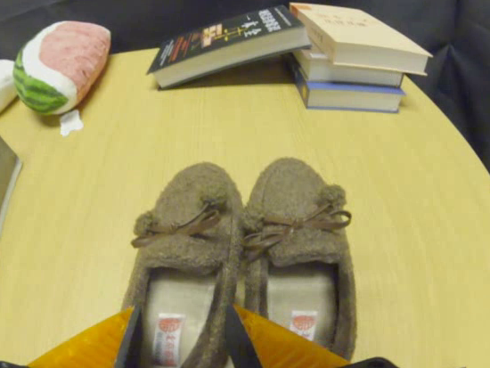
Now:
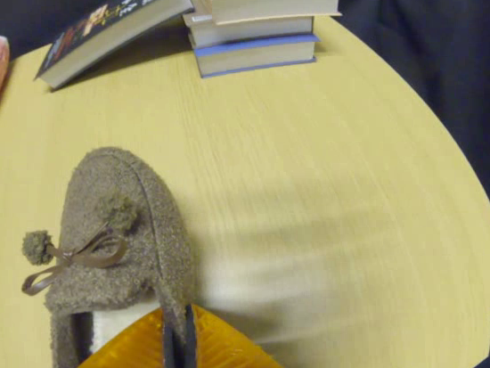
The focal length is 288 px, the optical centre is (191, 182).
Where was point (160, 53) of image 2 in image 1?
[266, 78]
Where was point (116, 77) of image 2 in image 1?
[224, 90]
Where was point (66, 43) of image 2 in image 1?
[181, 49]
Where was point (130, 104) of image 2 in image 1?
[241, 117]
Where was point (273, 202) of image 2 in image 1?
[368, 217]
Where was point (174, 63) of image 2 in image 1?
[279, 91]
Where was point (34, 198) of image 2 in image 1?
[133, 180]
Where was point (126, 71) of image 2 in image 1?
[233, 88]
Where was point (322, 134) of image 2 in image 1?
[404, 171]
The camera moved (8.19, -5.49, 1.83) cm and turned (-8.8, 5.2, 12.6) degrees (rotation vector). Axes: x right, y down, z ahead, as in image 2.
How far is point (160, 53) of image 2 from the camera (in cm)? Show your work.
Match in image 1: (266, 78)
Lens distortion: too large to triangulate
Depth by eye ≈ 40.9 cm
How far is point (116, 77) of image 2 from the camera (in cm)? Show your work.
Match in image 1: (224, 90)
Lens distortion: too large to triangulate
Depth by eye ≈ 39.4 cm
